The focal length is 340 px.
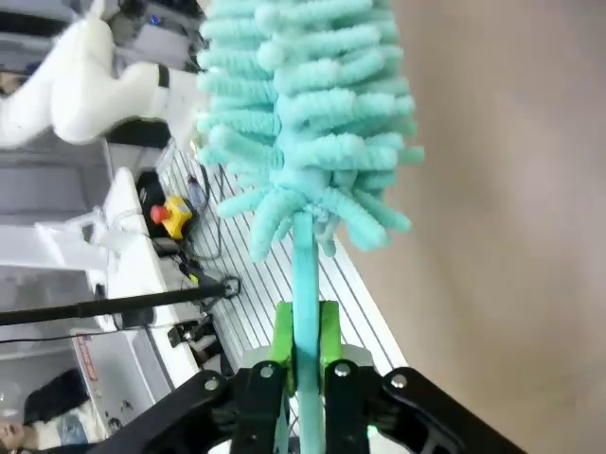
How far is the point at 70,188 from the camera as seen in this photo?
10.641ft

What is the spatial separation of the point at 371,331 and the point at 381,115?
1.592ft

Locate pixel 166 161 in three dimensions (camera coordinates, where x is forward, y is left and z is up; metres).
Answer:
(0.936, 0.400, 0.215)

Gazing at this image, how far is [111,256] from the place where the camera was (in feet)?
3.229

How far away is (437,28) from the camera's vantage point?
0.315 meters

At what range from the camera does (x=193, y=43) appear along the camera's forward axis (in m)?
1.985

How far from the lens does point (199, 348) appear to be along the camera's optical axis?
76.3 centimetres

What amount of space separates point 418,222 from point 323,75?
28.9 cm

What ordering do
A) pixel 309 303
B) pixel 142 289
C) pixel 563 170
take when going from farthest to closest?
pixel 142 289 → pixel 563 170 → pixel 309 303

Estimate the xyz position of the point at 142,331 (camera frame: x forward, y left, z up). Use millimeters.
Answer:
(846, 440, -267)

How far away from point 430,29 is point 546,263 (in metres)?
0.280

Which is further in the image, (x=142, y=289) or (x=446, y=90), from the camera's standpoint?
(x=142, y=289)

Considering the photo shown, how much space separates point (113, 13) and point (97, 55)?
67.71 inches

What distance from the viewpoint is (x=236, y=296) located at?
0.747 meters

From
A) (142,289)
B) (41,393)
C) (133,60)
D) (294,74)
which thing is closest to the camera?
(294,74)

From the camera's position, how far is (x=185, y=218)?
2.687 feet

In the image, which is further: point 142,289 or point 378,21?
point 142,289

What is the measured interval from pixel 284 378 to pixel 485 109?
0.323 meters

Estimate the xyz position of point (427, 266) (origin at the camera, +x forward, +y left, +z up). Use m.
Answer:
(0.348, -0.133, -0.034)

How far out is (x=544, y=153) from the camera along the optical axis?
26.1 cm

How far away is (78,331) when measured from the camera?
80.0 cm

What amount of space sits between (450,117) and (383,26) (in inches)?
10.48

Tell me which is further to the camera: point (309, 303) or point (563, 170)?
point (563, 170)
